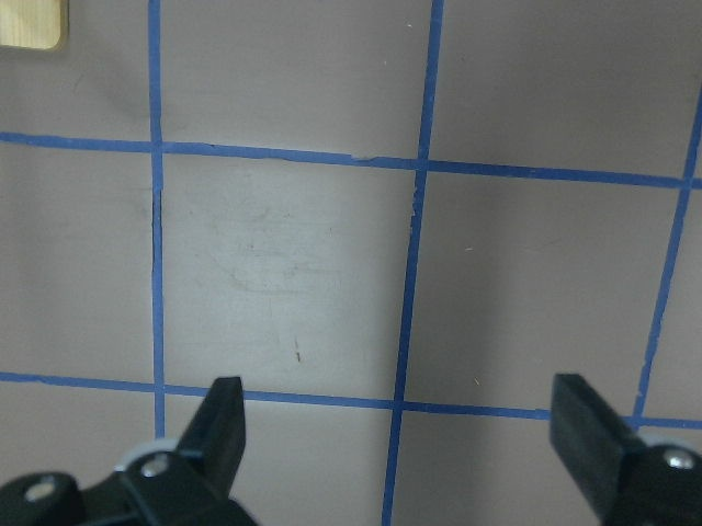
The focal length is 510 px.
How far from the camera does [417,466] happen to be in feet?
1.723

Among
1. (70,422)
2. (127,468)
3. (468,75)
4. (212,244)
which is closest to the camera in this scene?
(127,468)

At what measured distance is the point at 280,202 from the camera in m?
0.467

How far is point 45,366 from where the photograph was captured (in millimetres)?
506

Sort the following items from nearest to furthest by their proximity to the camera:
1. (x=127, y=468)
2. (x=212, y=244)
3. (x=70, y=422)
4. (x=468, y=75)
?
1. (x=127, y=468)
2. (x=468, y=75)
3. (x=212, y=244)
4. (x=70, y=422)

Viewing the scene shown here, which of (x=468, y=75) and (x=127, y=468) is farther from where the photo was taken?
(x=468, y=75)

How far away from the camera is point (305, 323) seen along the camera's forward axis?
49.2 cm

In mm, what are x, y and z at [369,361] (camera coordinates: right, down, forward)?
(9, 97, 500)

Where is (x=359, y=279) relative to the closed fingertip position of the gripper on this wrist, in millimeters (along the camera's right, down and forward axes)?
(-12, -21, 323)

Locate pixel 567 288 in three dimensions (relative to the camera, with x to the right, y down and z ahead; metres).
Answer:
(0.195, 0.026, 0.481)

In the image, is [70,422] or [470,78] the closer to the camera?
[470,78]

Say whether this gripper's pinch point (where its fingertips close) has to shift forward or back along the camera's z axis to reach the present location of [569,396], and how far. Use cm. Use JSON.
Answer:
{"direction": "back", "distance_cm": 2.8}

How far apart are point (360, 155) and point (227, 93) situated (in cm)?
12.7

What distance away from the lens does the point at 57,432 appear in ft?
1.712

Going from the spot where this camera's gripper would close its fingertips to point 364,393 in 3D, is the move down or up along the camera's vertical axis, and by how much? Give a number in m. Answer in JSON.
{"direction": "down", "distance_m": 0.093}

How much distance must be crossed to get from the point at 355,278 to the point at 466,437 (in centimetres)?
20.0

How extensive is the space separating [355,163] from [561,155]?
0.182 meters

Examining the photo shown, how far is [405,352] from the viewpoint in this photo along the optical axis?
498 millimetres

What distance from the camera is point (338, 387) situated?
0.507 meters

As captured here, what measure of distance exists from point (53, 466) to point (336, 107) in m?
0.465

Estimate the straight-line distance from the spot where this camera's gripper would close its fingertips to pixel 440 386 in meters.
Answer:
0.363

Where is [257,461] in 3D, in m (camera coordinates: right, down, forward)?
(-0.105, 0.206, 0.526)

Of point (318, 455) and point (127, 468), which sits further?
point (318, 455)

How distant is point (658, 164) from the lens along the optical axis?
45.5 cm

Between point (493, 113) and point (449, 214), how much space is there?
95 mm

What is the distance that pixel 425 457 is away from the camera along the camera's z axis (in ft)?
1.715

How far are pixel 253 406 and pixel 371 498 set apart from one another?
6.20 inches
